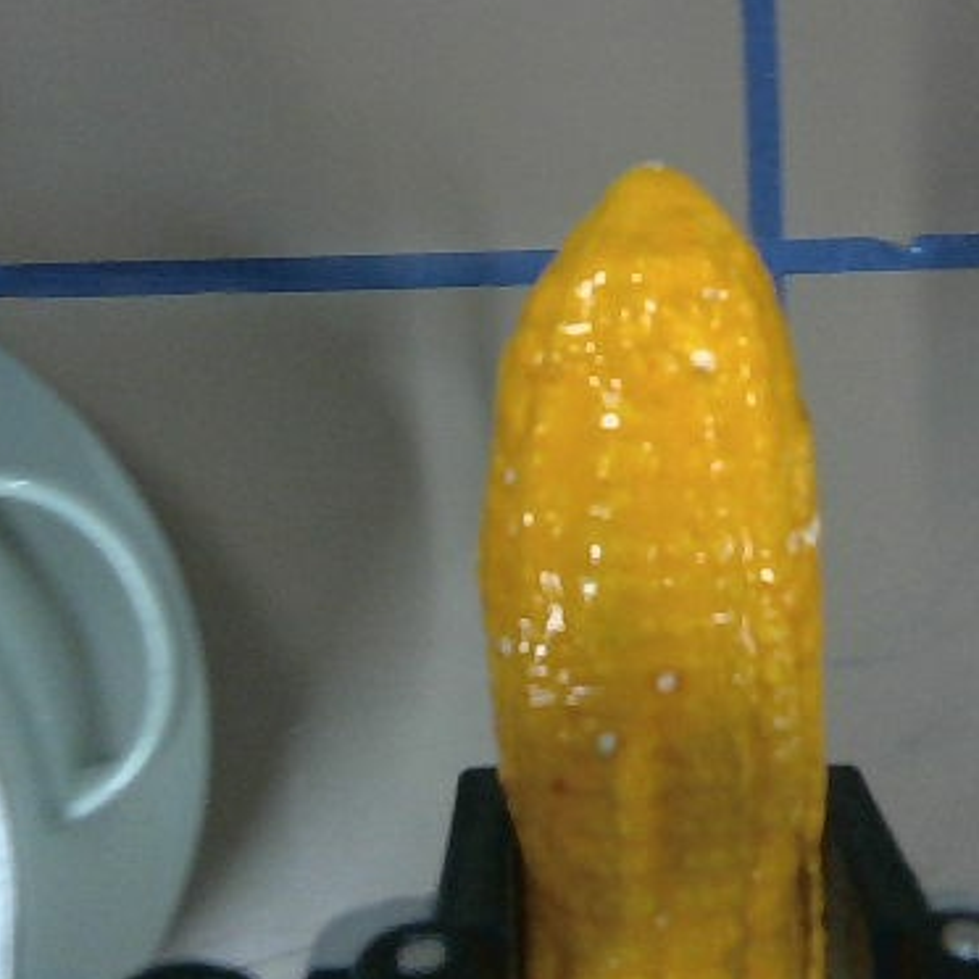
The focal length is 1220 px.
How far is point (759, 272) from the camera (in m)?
0.16
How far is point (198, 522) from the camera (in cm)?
35.2
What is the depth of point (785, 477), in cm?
14.6
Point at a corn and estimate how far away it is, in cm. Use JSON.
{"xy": [648, 530], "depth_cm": 14.0}
